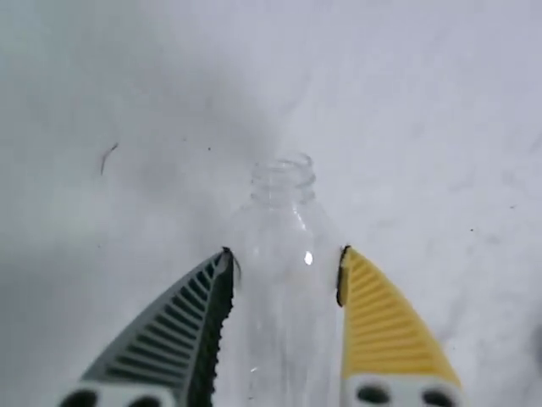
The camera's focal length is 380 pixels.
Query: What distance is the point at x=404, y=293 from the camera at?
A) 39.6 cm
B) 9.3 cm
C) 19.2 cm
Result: C) 19.2 cm
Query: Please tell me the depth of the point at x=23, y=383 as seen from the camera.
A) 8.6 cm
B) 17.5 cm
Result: B) 17.5 cm
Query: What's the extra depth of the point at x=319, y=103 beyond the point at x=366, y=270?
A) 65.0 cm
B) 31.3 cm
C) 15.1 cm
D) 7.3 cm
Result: D) 7.3 cm
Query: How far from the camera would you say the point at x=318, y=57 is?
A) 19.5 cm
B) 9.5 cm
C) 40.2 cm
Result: A) 19.5 cm
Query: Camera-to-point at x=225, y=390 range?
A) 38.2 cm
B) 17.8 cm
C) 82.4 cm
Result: B) 17.8 cm
